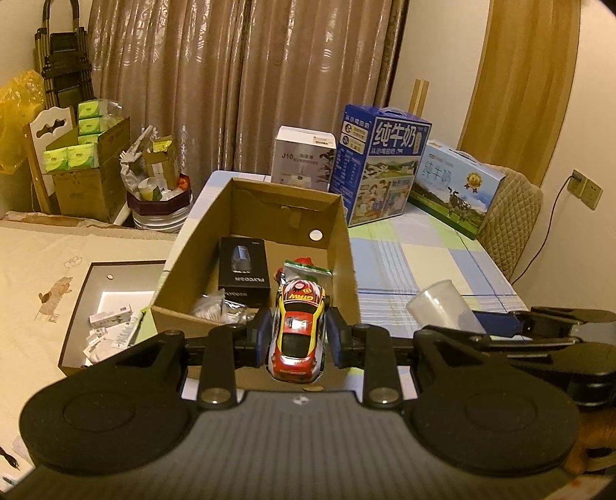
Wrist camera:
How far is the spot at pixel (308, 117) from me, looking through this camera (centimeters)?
156.5
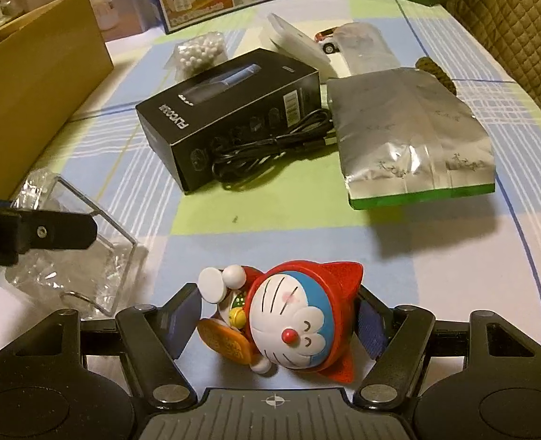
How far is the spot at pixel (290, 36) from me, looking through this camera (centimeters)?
28.7
